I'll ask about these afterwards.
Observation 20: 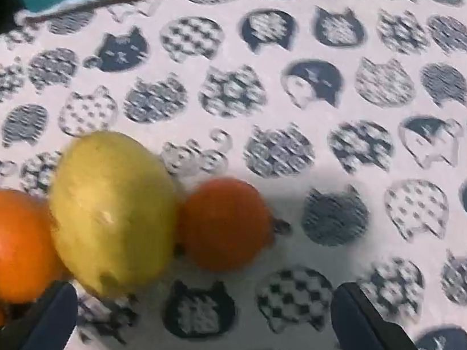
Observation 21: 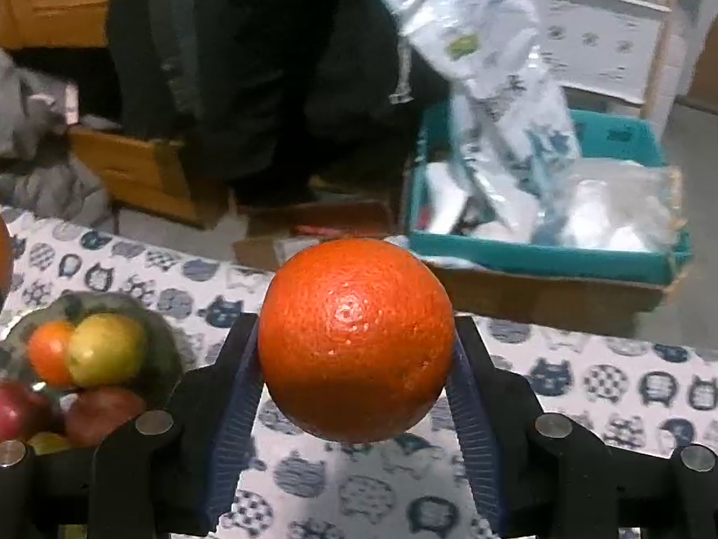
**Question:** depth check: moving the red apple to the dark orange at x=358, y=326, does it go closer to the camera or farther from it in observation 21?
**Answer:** closer

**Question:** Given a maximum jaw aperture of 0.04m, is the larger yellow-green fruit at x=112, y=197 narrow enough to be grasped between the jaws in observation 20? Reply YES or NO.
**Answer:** NO.

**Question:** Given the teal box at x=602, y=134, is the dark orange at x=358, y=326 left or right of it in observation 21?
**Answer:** left

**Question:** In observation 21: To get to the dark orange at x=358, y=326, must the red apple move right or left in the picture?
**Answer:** right

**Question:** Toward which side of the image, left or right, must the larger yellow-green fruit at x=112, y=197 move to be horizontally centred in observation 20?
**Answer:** right

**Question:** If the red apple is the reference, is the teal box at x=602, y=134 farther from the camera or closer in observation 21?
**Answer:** farther

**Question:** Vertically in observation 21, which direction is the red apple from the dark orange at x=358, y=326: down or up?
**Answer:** down

